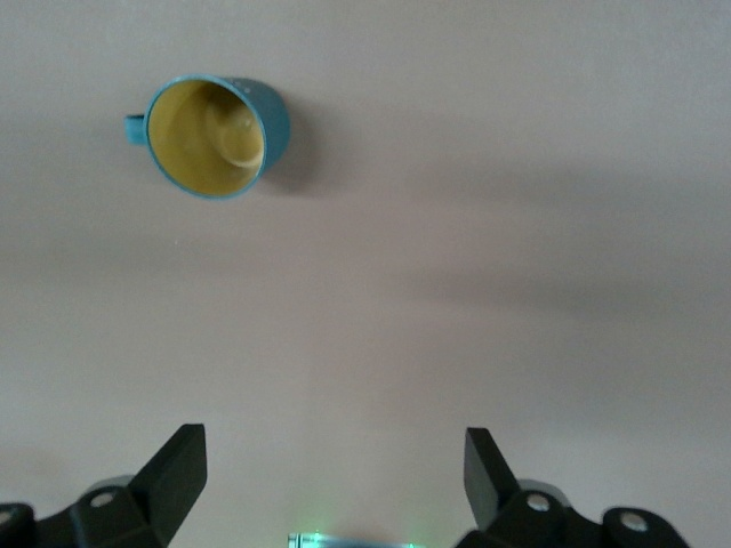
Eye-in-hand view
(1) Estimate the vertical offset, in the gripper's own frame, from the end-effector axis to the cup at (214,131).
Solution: Up 15.9 centimeters
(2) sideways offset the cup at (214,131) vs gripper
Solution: Left 12.1 centimeters
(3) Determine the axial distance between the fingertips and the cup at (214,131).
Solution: 24.1 centimeters
